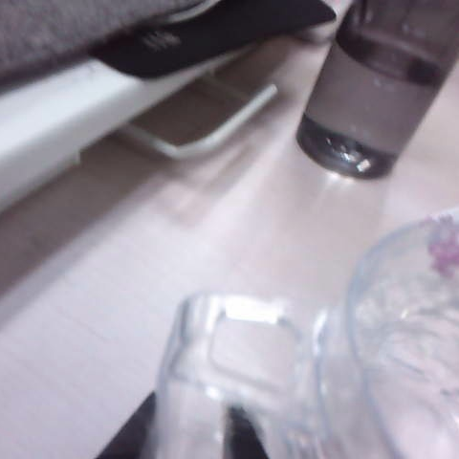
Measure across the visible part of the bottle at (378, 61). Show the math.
Physical size ≈ 6.7 cm
Edge pixels: (335, 33), (434, 99)
Size in pixels = √((434 − 335)² + (99 − 33)²) = 119 px
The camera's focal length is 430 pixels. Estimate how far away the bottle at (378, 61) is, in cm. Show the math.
Depth = focal length × physical size / size in pixels = 430 × 6.7 / 119 = 24.2 cm
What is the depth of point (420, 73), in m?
0.23
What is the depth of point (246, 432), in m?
0.08
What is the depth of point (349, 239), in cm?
23.7
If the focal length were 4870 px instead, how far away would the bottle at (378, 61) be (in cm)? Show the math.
Depth = focal length × physical size / size in pixels = 4870 × 6.7 / 119 = 274.2 cm
